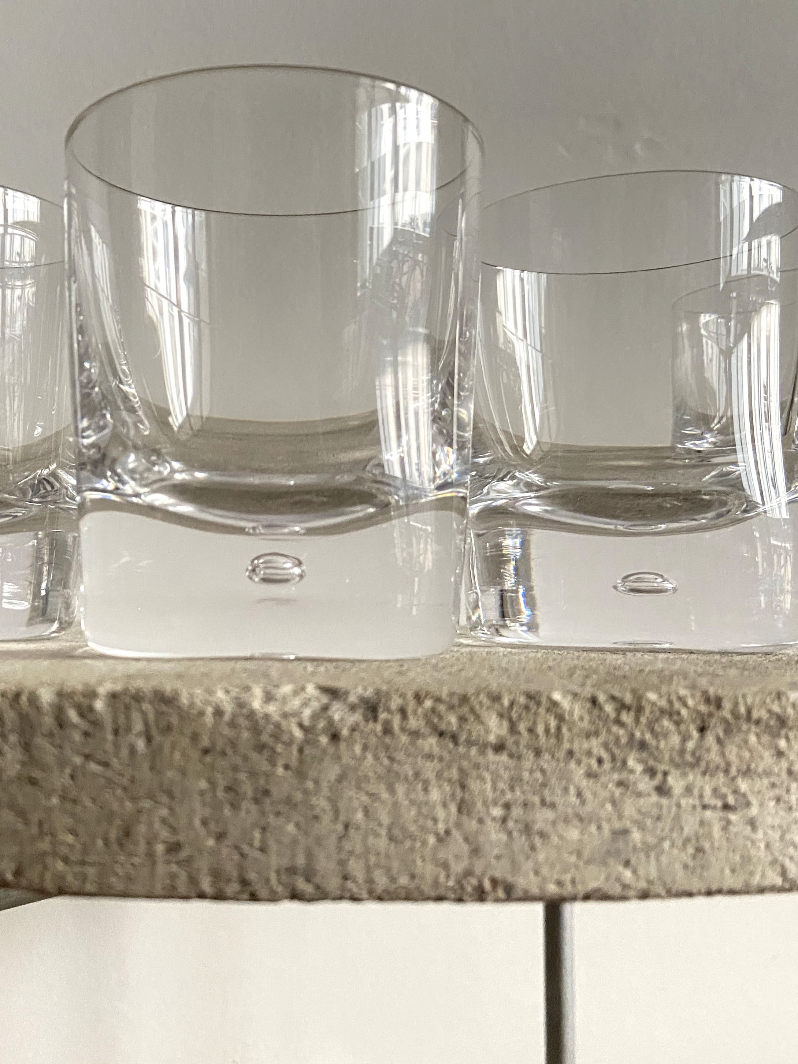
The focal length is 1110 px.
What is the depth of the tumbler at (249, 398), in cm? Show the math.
Edges: (272, 66), (272, 655)
Physical size ≈ 11.8 cm
Apparent size = 655 − 66 = 589 px
Depth = focal length × physical size / apparent size = 1110 × 11.8 / 589 = 22.2 cm
